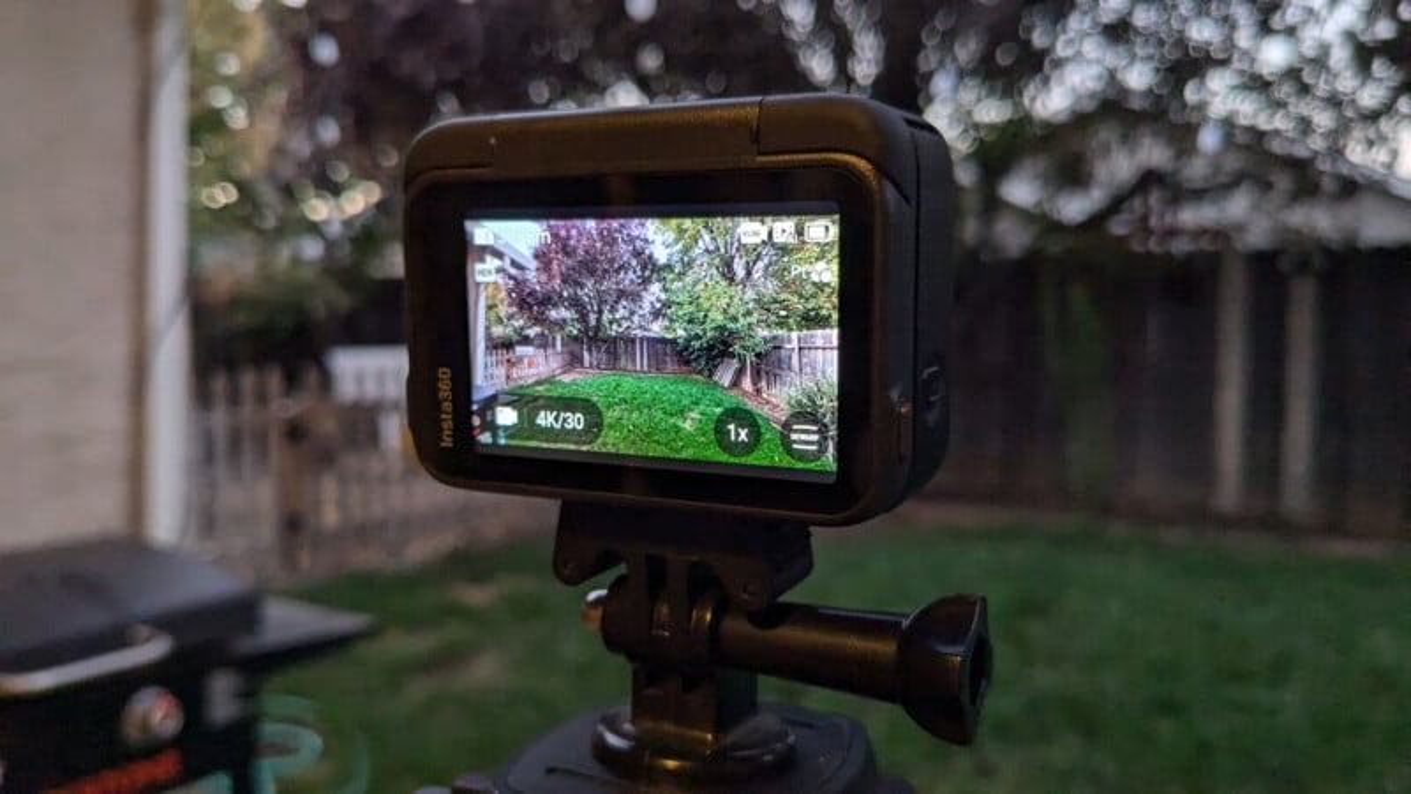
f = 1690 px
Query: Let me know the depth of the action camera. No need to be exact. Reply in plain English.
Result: About 231 mm from the camera.
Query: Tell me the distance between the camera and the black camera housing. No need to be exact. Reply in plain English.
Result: About 225 mm.
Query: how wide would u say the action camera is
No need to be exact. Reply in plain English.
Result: Best guess: 74 mm.
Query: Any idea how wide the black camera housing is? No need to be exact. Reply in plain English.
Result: Best guess: 73 mm.
